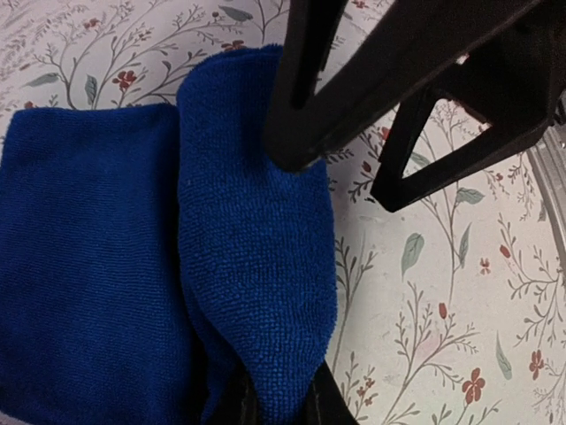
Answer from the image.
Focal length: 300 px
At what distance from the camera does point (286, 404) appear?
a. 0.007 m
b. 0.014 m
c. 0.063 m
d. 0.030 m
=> c
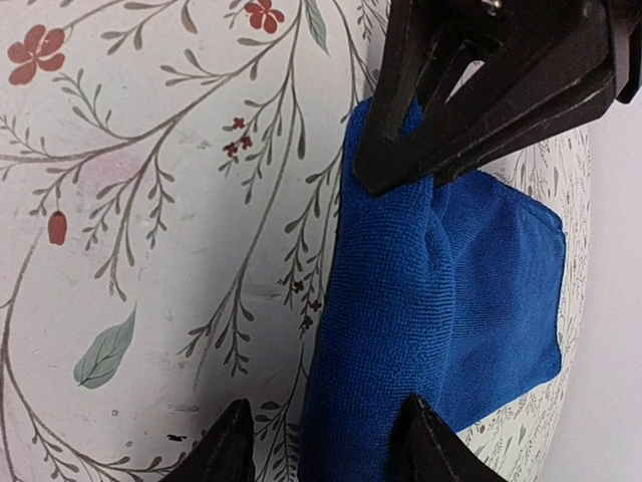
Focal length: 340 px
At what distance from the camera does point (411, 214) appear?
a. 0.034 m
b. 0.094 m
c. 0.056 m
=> b
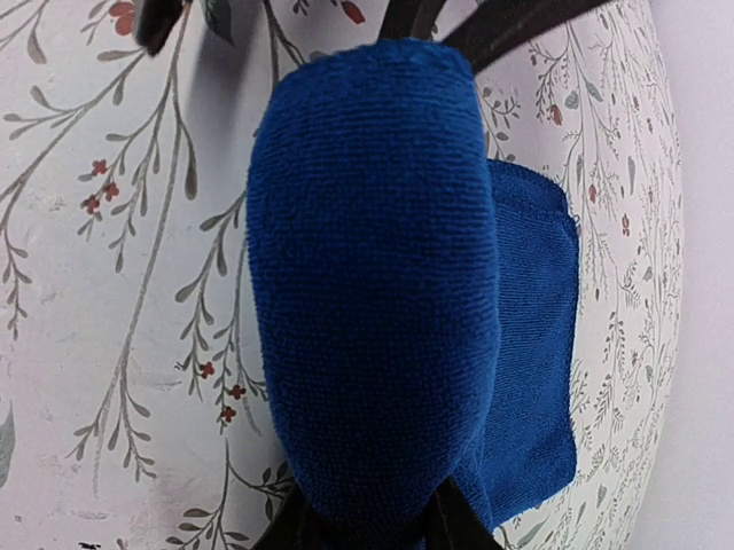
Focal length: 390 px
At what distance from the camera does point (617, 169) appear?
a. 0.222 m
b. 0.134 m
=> a
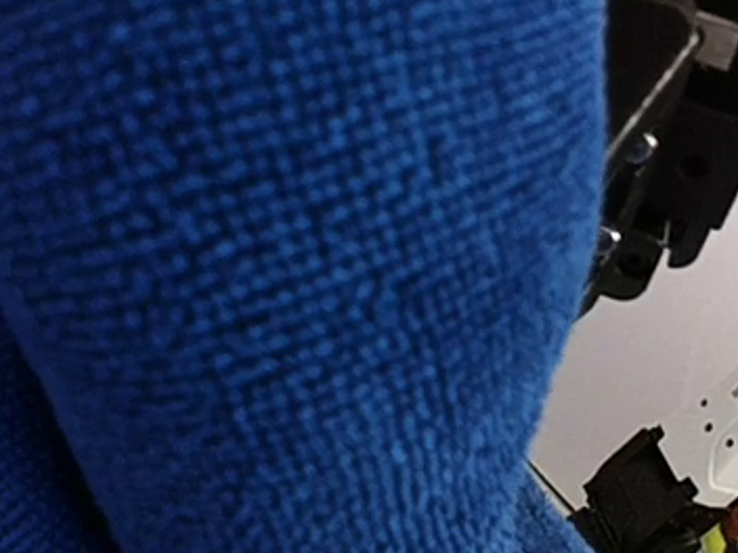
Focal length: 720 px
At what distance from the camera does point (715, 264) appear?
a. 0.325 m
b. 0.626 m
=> b
